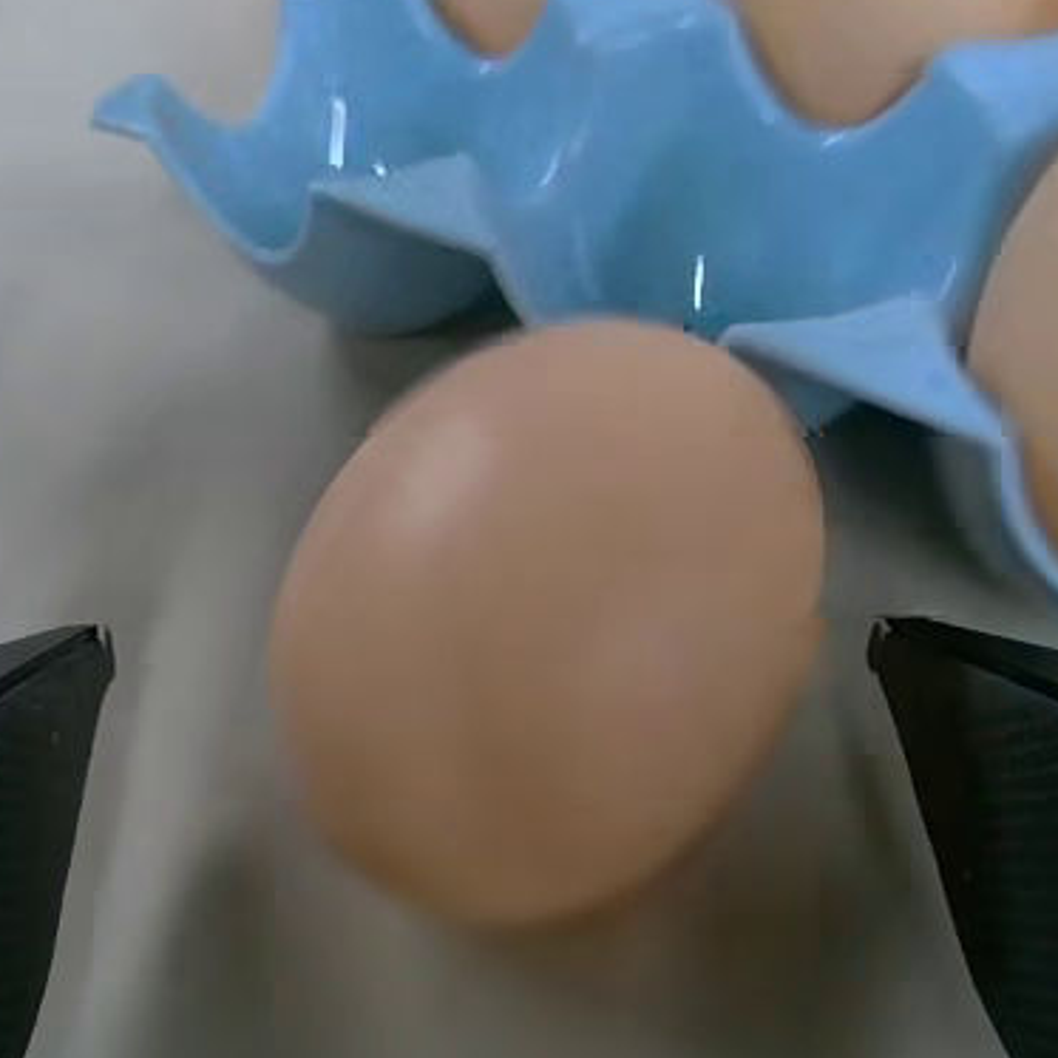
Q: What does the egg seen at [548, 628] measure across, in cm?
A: 4.0 centimetres
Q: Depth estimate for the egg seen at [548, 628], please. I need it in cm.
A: 7.6 centimetres
